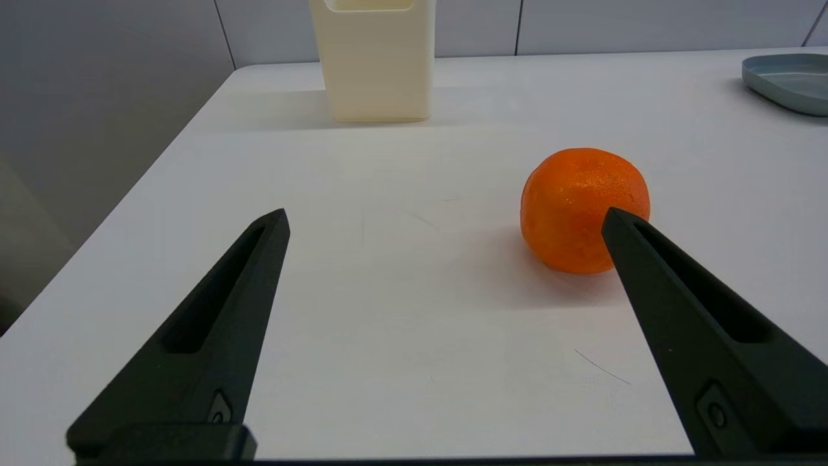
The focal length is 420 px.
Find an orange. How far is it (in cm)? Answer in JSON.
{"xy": [583, 209], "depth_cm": 22.5}
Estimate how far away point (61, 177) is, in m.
0.66
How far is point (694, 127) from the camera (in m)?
0.41
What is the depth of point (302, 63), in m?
0.58
